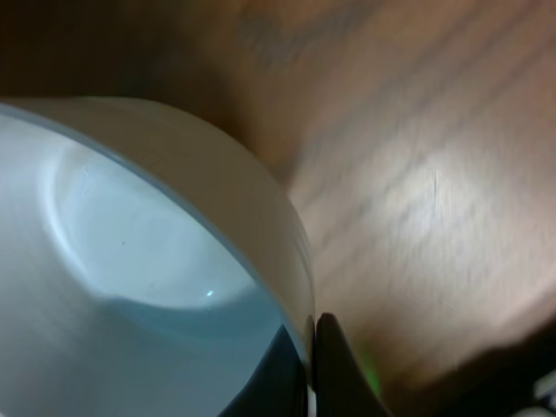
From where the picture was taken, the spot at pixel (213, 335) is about 0.153 meters away.
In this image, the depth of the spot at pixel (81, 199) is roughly 0.139 meters.
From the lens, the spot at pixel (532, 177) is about 0.144 meters away.
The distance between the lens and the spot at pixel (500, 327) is 0.184 meters.
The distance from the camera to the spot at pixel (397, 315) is 0.182 meters.
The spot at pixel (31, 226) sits 0.138 meters from the camera.
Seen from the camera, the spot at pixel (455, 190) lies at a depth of 0.148 meters.
